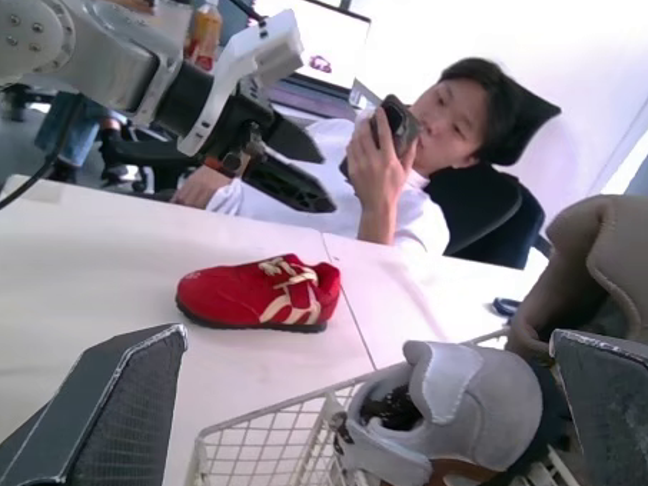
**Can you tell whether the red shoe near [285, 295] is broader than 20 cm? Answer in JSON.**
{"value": false}

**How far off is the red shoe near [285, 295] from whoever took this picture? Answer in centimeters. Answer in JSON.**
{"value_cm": 55}

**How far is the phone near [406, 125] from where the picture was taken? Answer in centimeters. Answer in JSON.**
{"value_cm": 82}

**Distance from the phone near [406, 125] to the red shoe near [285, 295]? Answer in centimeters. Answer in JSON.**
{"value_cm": 41}

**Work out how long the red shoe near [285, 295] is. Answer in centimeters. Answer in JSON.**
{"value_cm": 16}

